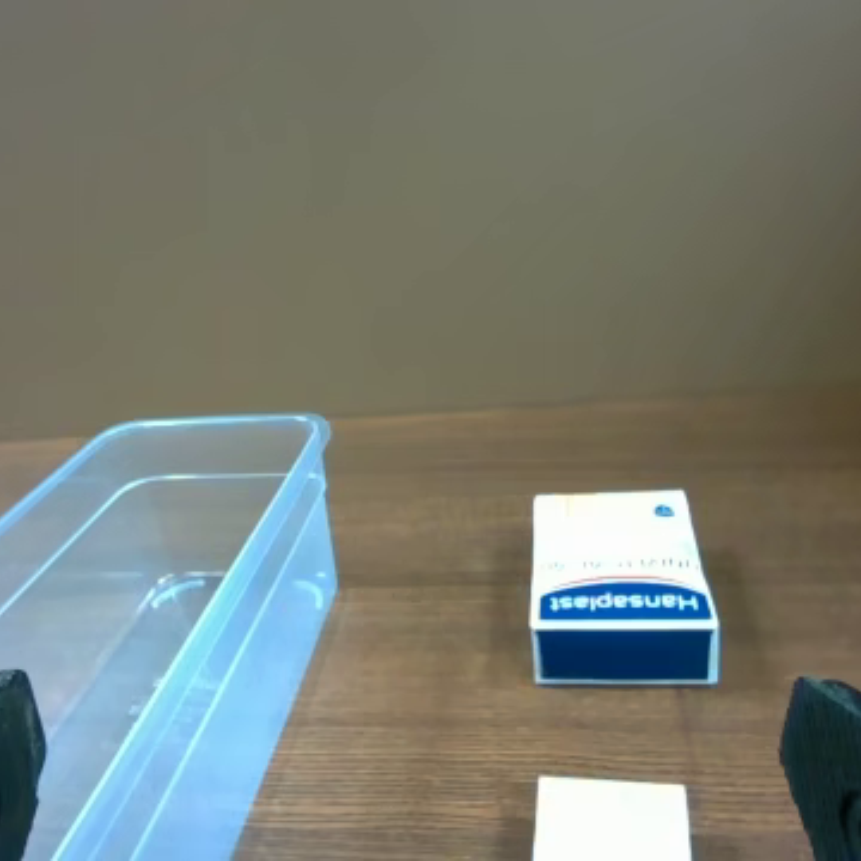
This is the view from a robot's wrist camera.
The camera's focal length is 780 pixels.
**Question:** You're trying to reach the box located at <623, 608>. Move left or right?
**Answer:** Right

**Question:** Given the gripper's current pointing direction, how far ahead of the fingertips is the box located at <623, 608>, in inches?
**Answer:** 8 inches

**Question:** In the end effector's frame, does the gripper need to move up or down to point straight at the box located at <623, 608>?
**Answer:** Down

